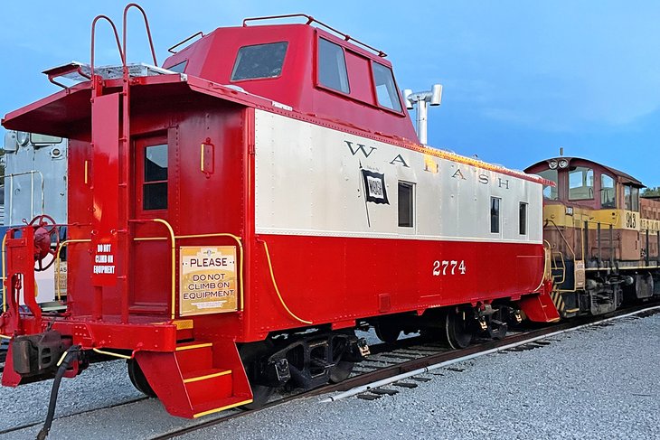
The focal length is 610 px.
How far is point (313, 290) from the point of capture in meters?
6.16

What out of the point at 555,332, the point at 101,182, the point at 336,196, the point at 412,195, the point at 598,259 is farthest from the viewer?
the point at 598,259

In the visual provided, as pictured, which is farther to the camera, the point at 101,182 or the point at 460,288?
the point at 460,288

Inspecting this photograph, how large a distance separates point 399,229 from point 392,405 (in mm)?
2084

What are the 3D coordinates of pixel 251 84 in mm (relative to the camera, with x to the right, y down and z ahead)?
(-871, -1511, 6836)

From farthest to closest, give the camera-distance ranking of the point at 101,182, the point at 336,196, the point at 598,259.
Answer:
the point at 598,259 > the point at 336,196 > the point at 101,182

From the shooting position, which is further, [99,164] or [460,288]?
[460,288]

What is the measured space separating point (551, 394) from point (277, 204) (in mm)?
3790

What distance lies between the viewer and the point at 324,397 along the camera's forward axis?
657 centimetres

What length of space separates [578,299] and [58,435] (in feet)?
38.1

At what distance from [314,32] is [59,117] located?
2891mm

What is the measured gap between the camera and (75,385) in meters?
7.44

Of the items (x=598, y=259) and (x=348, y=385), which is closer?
(x=348, y=385)

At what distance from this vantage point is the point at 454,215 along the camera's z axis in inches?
338

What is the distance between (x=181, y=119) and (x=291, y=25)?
1.82 meters

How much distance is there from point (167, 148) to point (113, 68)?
3.37 ft

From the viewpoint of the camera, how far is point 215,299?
5238 millimetres

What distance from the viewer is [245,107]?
550cm

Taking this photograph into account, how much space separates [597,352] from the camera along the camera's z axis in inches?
372

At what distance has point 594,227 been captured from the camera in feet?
50.6

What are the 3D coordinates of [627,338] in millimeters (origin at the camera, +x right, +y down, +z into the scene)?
(5290, 2109, 10930)

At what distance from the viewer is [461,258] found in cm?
873

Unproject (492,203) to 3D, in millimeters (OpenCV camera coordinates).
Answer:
(2578, -259, 9750)
